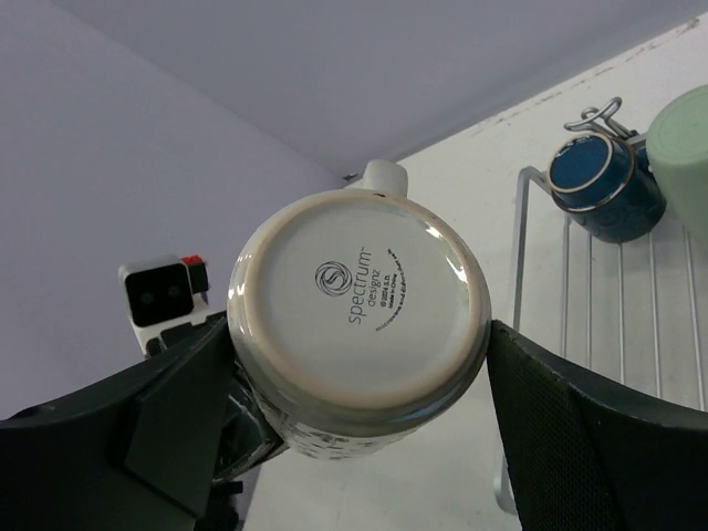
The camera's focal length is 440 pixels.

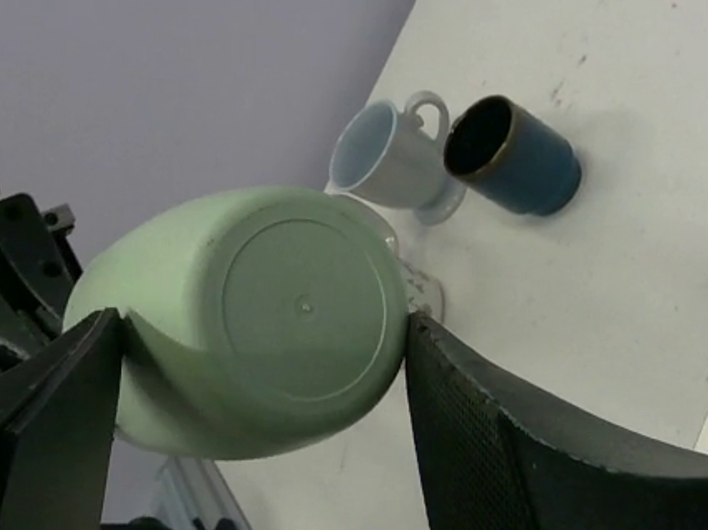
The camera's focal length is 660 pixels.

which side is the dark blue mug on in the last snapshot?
Right.

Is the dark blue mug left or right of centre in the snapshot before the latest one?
Right.

